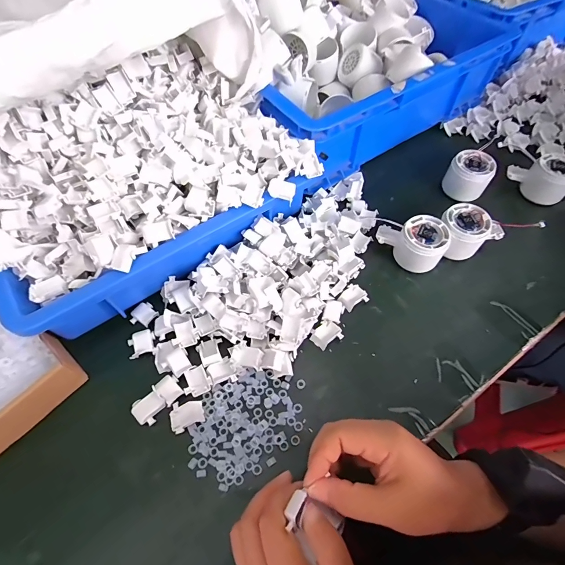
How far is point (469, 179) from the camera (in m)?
0.47
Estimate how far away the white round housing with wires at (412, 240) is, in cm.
43.4
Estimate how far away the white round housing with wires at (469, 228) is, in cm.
44.2
